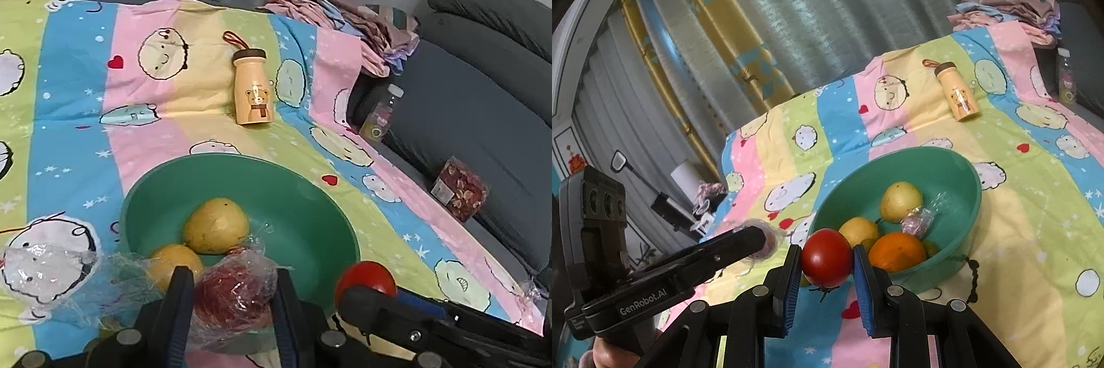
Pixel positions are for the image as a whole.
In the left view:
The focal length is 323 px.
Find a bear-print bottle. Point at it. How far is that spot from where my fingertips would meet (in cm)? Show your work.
Where the fingertips would meet: pixel (235, 279), depth ≈ 13.1 cm
Bear-print bottle: pixel (253, 86), depth ≈ 54.9 cm
Ahead = object depth − fingertip depth = 54.9 − 13.1 = 41.8 cm
Right of the fingertips ≈ 3.2 cm
Down from the fingertips ≈ -22.8 cm
Straight-line distance = √(ahead² + right² + down²) = √(41.8² + 3.2² + (-22.8)²) = 47.7 cm
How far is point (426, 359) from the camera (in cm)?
6.4
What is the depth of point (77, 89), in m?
0.46
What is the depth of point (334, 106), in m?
0.76
